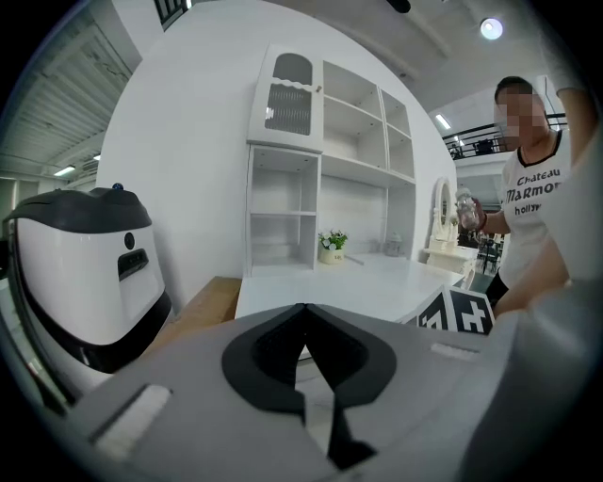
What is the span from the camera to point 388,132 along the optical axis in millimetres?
673

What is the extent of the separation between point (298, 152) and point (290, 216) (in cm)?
34.0

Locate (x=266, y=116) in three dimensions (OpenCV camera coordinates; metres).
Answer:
(-0.139, -0.454, 0.420)

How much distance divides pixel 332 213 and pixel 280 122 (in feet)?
1.80

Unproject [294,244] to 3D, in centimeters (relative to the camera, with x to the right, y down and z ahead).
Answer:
(-5.2, 2.9, 78.3)

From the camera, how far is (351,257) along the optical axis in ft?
2.62

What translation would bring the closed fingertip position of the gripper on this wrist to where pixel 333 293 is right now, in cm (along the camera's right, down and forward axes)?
(8.1, 11.2, 30.3)

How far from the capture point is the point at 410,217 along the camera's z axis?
31.39 inches

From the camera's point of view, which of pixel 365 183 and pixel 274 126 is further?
pixel 365 183

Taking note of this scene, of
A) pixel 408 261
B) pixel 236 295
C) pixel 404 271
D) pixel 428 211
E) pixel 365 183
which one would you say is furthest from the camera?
pixel 428 211

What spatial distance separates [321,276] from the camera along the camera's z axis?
1.783 ft

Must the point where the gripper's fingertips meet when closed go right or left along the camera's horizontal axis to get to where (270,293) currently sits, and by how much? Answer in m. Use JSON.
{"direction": "left", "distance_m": 0.105}

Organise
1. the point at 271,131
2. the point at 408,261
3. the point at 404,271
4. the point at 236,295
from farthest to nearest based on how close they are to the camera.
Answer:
the point at 408,261
the point at 404,271
the point at 236,295
the point at 271,131

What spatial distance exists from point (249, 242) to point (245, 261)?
71mm

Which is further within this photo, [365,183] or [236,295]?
[365,183]

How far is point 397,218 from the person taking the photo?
0.89m

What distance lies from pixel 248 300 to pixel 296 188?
59.9cm

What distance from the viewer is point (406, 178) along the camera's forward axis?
27.41 inches

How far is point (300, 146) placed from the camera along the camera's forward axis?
47.5 centimetres

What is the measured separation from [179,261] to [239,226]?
0.39 m

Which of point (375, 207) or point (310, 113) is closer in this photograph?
point (310, 113)

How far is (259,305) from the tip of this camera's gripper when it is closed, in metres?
0.28

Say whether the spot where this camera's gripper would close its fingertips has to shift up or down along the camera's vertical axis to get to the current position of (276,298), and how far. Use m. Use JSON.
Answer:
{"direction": "down", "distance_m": 0.113}

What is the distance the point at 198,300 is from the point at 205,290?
0.08 m

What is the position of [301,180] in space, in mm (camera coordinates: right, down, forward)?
(-15, -321, 743)

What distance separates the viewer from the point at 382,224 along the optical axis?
98.4cm

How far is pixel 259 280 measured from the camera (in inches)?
18.92
